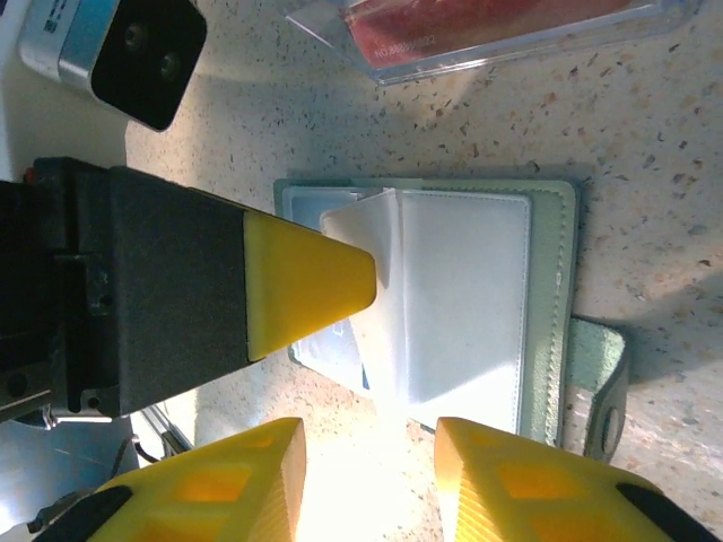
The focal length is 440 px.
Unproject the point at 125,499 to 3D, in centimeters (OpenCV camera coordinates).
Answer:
(-3.3, 3.1, 6.0)

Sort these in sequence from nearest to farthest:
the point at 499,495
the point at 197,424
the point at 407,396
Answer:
1. the point at 499,495
2. the point at 407,396
3. the point at 197,424

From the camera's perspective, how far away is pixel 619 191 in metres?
0.118

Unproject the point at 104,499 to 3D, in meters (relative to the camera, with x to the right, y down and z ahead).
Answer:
(-0.036, 0.031, 0.060)

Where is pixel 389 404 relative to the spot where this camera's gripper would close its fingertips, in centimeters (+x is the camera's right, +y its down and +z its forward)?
(1.0, 2.3, 10.5)

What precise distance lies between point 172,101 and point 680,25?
0.497 feet

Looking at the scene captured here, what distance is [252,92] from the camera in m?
0.249

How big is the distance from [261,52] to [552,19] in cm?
16.7

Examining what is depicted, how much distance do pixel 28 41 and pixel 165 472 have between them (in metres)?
0.125

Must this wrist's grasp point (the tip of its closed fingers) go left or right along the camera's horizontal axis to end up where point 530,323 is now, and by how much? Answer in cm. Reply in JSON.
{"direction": "right", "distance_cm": 5.0}

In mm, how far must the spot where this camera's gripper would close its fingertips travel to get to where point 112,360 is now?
64

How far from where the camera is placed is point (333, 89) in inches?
7.76

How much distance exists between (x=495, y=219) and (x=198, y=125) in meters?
0.252

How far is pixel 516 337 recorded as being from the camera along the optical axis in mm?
141

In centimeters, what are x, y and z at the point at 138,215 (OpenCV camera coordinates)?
(-5.1, -1.4, 10.0)

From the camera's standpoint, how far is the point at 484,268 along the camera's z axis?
0.146 m

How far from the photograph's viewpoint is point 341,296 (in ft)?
0.384

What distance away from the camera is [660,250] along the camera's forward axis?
113 mm

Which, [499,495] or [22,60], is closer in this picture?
[499,495]

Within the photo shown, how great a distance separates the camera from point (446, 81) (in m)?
0.152

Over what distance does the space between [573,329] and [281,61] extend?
0.186 meters

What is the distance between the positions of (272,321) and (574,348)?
0.294 feet

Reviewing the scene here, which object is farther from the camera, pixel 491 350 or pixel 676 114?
pixel 491 350

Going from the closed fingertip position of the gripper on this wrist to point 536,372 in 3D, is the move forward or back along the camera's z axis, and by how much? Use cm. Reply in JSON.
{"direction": "forward", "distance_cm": 4.5}

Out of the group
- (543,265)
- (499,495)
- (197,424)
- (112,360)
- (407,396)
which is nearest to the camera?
(499,495)

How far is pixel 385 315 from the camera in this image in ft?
0.603

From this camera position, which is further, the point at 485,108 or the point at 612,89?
the point at 485,108
